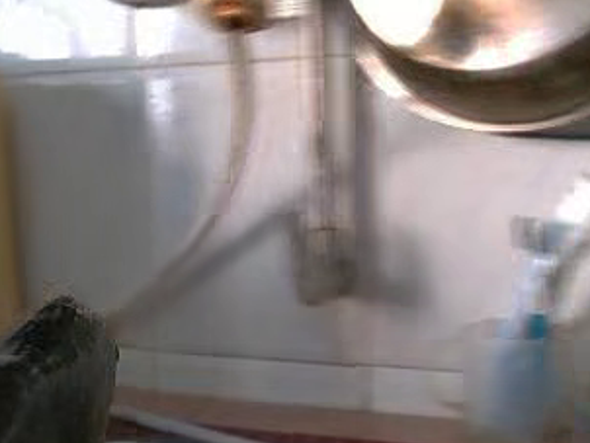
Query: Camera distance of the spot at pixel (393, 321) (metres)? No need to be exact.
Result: Maybe 0.60 metres.
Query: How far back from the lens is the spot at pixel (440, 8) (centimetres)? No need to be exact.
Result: It's about 51 centimetres away.
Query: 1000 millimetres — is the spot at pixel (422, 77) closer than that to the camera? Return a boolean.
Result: True
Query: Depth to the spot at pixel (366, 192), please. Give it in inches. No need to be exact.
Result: About 23 inches from the camera.
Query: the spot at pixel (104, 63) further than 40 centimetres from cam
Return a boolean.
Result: True
